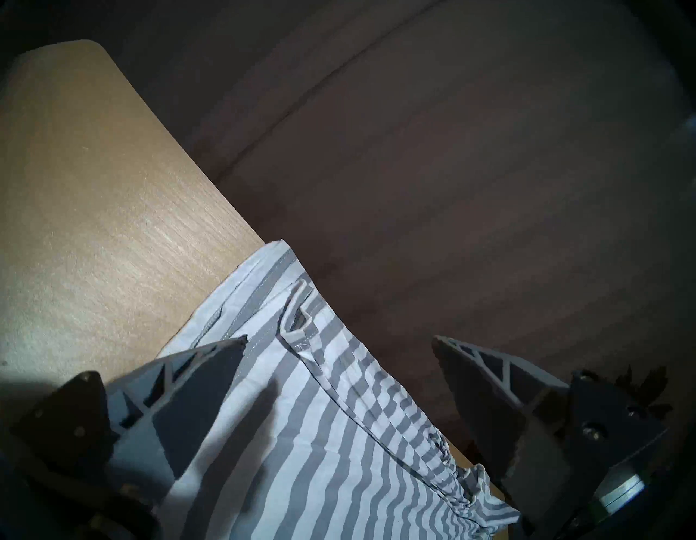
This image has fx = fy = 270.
point-to-point distance the surface at x=412, y=42–the striped hem at x=338, y=433 (cm):
76.1
more distant of the surface at x=573, y=272 / the striped hem at x=338, y=433:
surface at x=573, y=272
depth at the surface at x=215, y=363 (cm):
8.9
camera depth of the surface at x=207, y=24 (cm):
54.4
